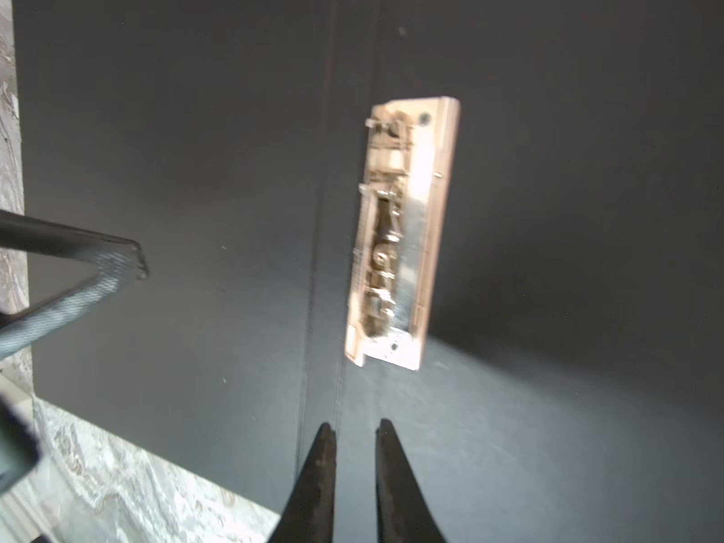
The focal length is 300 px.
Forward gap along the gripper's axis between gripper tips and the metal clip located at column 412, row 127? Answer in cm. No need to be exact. 7 centimetres
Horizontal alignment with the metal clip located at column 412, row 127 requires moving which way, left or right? right
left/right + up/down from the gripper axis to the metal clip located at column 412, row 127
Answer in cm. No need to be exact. right: 3 centimetres / up: 8 centimetres
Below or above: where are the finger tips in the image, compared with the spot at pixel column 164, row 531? above
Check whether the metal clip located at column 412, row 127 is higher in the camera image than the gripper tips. yes
